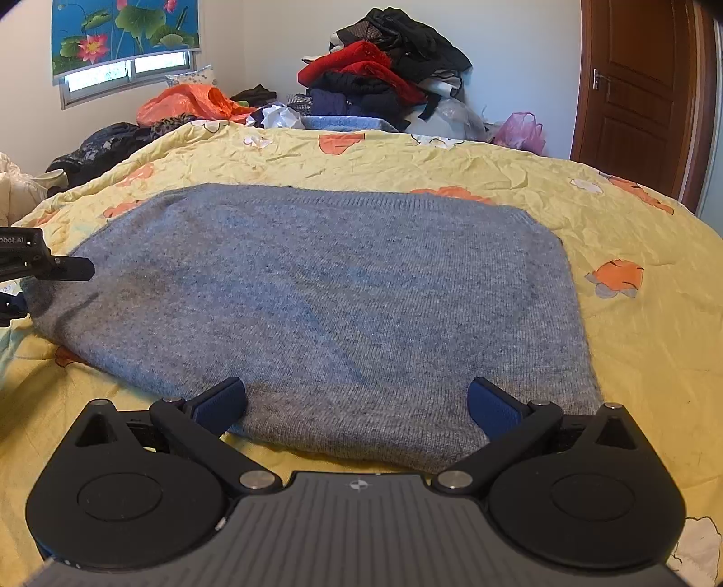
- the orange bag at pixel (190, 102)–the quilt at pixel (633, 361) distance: 121.0 cm
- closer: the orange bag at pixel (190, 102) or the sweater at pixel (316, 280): the sweater
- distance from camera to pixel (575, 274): 22.6 cm
